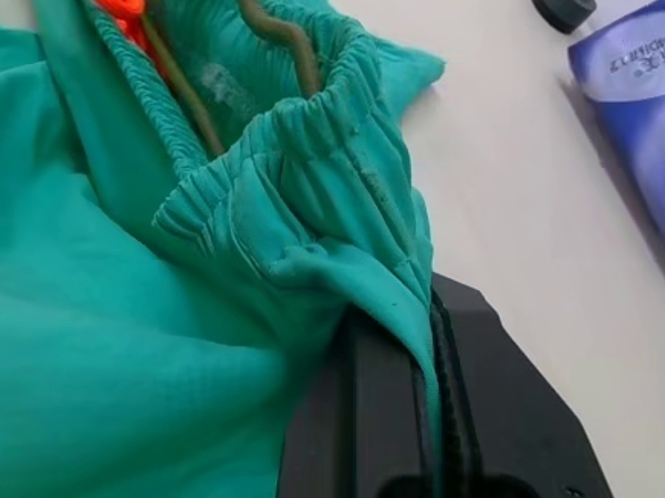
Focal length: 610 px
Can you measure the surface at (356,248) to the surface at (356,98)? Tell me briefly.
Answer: About 2.0 centimetres, straight-line.
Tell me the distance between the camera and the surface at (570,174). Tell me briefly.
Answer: Looks like 47.8 centimetres.
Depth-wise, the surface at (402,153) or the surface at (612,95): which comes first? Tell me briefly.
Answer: The surface at (402,153) is in front.
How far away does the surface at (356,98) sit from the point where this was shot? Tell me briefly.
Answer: The camera is 8.0 centimetres from the surface at (356,98).
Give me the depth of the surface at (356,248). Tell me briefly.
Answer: It's roughly 7.8 centimetres from the lens.
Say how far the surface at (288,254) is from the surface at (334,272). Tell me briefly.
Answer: About 0.8 centimetres, straight-line.
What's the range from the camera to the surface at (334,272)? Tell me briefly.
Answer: Roughly 7.4 centimetres from the viewpoint.
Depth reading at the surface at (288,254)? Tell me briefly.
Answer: Looks like 7.9 centimetres.
